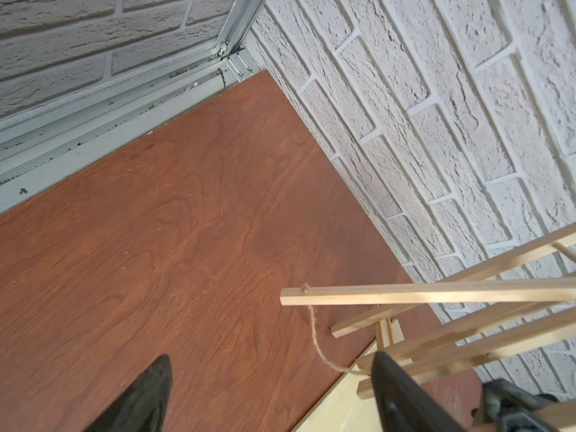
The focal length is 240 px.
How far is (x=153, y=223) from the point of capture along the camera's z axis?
272mm

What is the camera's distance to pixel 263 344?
0.316m

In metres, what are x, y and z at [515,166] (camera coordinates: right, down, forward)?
(0.355, -0.071, 0.404)

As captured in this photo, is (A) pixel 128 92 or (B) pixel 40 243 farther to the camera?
(A) pixel 128 92

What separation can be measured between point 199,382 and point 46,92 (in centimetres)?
34.1

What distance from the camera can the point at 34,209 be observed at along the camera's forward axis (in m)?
0.212

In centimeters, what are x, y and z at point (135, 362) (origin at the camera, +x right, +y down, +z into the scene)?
(-15.0, 13.6, 22.7)

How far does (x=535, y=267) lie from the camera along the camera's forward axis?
1.578ft

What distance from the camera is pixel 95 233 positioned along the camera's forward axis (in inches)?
9.27

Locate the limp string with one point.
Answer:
[314, 338]

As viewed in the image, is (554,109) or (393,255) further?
(393,255)

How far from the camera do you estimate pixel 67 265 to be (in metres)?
0.215

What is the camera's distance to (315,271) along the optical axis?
16.21 inches

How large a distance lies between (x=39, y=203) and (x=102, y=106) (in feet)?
0.489

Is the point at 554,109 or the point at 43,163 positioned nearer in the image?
the point at 43,163

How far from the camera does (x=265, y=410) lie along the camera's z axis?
0.295 meters

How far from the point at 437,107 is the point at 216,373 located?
47.5 cm

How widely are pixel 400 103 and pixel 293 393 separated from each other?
449 mm
